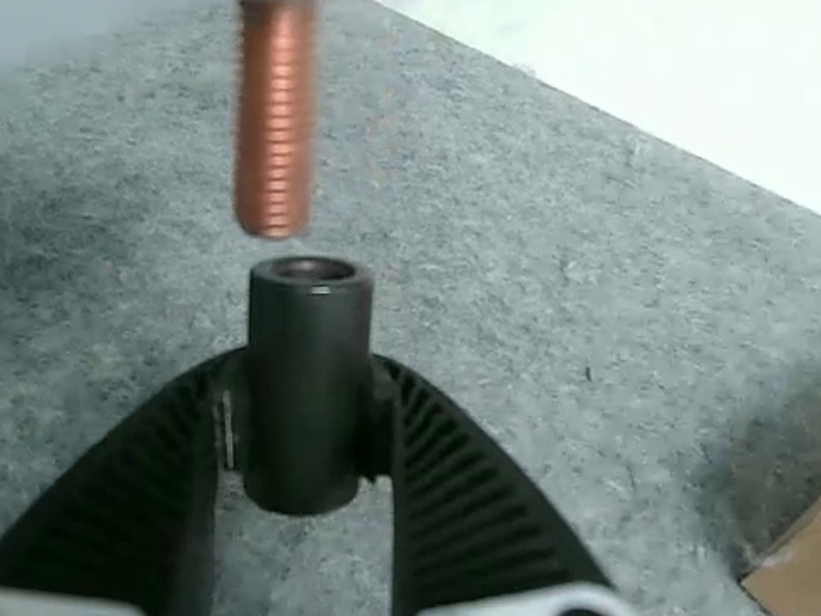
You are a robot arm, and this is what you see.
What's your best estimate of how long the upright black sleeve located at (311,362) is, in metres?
That's around 0.042 metres.
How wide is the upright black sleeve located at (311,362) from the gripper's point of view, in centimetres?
Probably around 2.0 centimetres.
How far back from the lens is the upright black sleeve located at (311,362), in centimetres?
11.7 centimetres or so.
